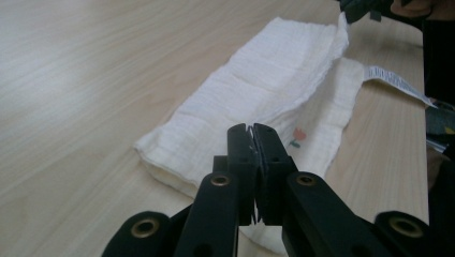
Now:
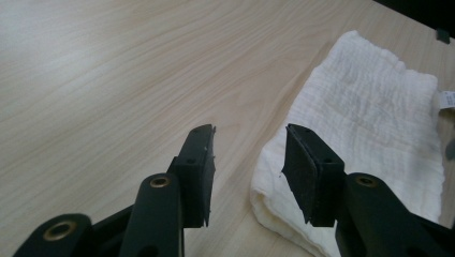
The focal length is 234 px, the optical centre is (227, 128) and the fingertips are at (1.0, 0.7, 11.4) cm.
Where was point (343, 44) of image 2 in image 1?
[267, 29]
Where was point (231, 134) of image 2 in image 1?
[165, 106]
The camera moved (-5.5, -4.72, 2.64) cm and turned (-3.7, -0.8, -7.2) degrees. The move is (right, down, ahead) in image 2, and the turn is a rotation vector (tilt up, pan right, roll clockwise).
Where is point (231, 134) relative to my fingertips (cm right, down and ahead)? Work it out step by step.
In image 1: (165, 106)
Lens distortion: small
Corrected for the turn = (165, 106) rotated by (3.7, 0.8, 7.2) degrees = (172, 83)
Disparity in x = 172 − 231 = -59 px
Pixels from centre = 172 − 227 = -55 px
Depth = (focal length × move right − pixels from centre × move ahead) / disparity = (234 × (-5.5) − (-55) × 2.64) / (-59) = (-1287 − (-145.2)) / (-59) = -1141.8 / (-59) = 19.4 cm
Right of the camera = (x − centre x) × depth / focal length = (231 − 227) × 19.4 / 234 = 0.3 cm
Down from the camera = (y − centre y) × depth / focal length = (134 − 128) × 19.4 / 234 = 0.5 cm
From the fingertips = (right, down, depth) − fingertips = (0.3, 0.5, 19.4) − (1.0, 0.7, 11.4) = (-0.7, -0.2, 8.0) cm
Between the fingers? no
